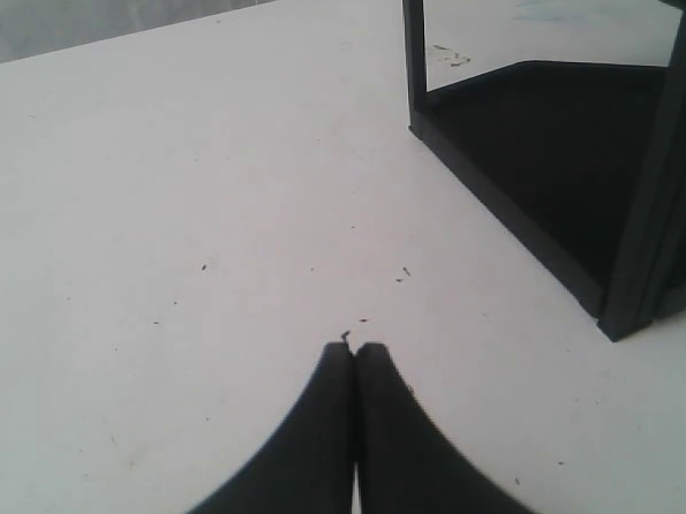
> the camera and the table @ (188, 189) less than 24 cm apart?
no
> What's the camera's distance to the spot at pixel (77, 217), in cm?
45.0
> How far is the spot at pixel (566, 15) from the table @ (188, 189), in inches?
18.0
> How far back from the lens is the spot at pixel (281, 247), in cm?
38.8
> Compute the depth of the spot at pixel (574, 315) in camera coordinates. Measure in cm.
31.1
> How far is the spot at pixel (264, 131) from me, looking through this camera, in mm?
514
